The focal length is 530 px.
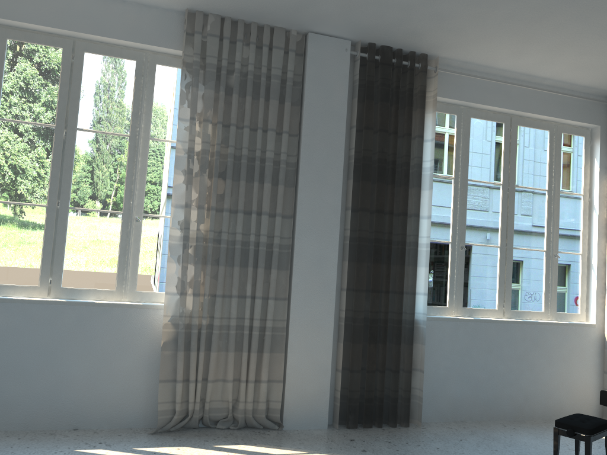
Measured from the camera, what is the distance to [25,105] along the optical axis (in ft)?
12.8

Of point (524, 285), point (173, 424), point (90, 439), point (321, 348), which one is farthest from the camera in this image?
point (524, 285)

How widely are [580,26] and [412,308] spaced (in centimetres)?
255

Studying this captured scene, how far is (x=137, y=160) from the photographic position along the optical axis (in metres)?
4.10

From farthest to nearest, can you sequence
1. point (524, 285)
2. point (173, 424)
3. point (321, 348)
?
point (524, 285), point (321, 348), point (173, 424)

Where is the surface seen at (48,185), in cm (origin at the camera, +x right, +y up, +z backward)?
(-190, 37, -392)

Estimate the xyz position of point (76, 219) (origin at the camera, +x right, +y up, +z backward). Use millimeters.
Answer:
(-1710, 111, -3965)

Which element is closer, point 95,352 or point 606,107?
point 95,352

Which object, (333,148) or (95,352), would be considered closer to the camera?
(95,352)

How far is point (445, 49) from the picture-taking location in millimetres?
4532

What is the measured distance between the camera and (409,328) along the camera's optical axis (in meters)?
4.46

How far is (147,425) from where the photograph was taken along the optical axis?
155 inches

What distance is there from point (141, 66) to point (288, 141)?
4.27 ft

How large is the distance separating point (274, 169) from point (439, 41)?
1.75m

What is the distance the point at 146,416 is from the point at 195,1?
3156 mm

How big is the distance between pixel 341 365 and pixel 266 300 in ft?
2.66

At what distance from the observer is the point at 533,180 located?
5.19 meters

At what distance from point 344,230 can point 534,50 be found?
2214mm

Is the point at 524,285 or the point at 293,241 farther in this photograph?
the point at 524,285

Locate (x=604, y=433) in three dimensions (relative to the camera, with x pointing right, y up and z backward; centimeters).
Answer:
(206, -137, -360)

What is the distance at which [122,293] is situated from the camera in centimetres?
402

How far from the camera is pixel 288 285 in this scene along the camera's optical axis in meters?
4.19

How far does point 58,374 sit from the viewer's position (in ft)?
12.4
